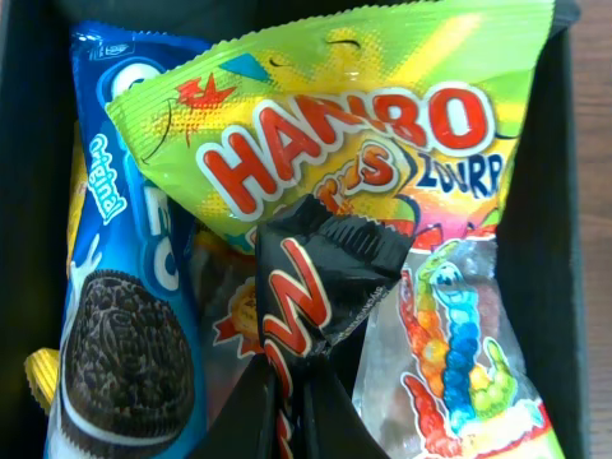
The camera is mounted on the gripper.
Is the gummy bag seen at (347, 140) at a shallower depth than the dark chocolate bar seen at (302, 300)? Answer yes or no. No.
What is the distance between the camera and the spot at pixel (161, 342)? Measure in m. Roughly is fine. 0.11 m.
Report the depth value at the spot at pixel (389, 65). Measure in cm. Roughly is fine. 13 cm.
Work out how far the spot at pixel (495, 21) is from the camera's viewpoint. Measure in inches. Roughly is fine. 5 in.
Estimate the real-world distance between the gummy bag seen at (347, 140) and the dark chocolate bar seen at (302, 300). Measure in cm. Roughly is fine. 7 cm.
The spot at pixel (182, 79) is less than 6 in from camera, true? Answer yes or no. Yes.
